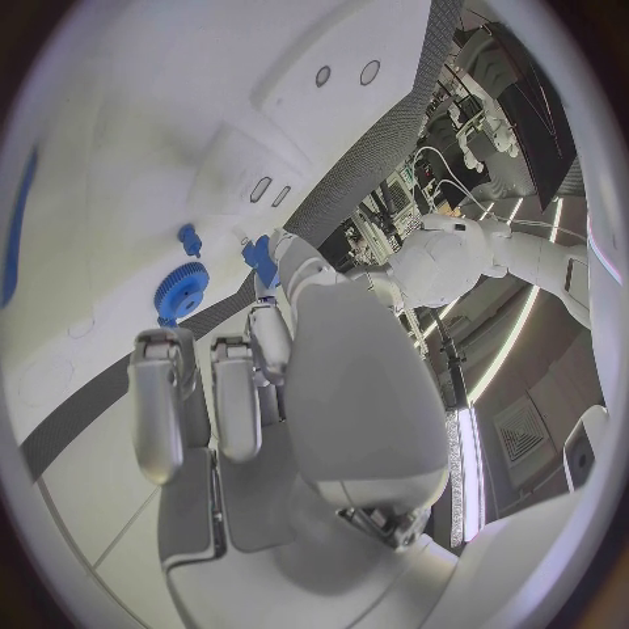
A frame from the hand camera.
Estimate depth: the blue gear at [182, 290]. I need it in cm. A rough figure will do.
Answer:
In camera coordinates, the blue gear at [182, 290] has a depth of 15 centimetres.
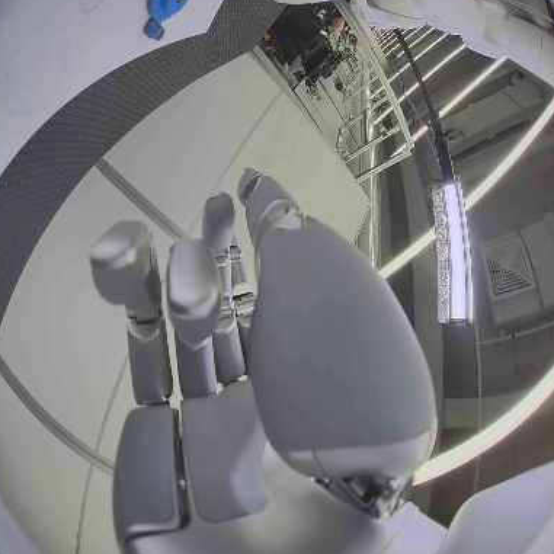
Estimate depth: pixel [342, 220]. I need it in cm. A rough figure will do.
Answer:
In camera coordinates, pixel [342, 220] has a depth of 145 centimetres.
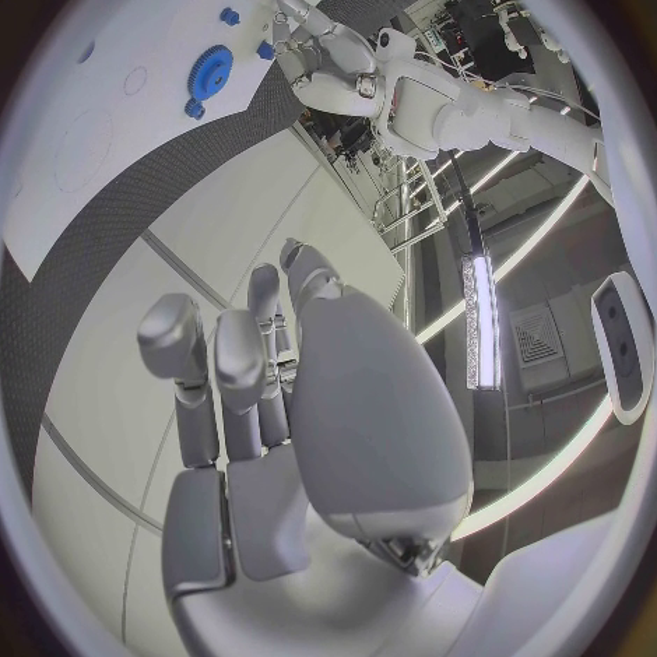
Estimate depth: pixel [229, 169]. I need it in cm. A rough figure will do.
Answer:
In camera coordinates, pixel [229, 169] has a depth of 84 centimetres.
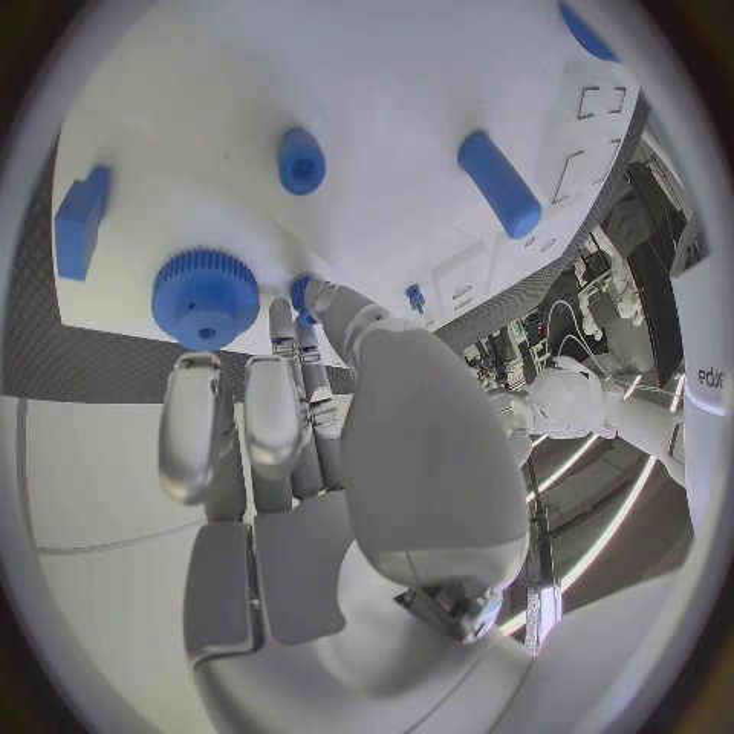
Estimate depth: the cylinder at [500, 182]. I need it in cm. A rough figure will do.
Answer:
In camera coordinates, the cylinder at [500, 182] has a depth of 5 centimetres.
